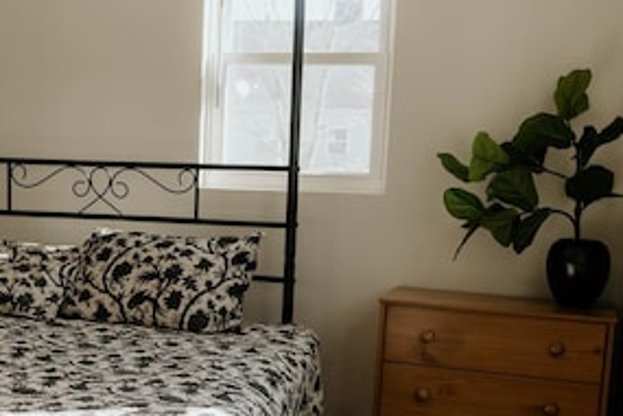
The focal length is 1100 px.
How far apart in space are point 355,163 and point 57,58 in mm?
1118

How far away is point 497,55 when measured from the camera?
12.0 ft

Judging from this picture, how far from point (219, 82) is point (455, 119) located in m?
0.81

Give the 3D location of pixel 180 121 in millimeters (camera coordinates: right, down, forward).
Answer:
(-455, -300, 3840)

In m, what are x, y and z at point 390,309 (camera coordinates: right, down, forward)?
(0.23, 0.30, 3.33)

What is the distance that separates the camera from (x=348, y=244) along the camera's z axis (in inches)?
149

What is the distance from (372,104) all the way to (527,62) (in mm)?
509

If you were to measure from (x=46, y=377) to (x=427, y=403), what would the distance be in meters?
1.22

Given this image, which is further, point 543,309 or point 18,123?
point 18,123

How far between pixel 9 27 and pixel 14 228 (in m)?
0.72

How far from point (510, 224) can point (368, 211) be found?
1.81ft

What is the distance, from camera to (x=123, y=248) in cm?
351

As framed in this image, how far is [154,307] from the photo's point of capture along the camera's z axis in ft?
11.0

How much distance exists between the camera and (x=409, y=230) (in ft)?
12.2

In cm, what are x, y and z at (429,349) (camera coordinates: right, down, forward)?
(35, 42, 330)

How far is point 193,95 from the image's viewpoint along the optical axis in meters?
3.83

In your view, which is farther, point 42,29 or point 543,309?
point 42,29

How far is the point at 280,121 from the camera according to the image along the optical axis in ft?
12.6

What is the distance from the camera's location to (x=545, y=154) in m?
3.48

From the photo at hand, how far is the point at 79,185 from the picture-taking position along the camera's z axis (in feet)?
12.9
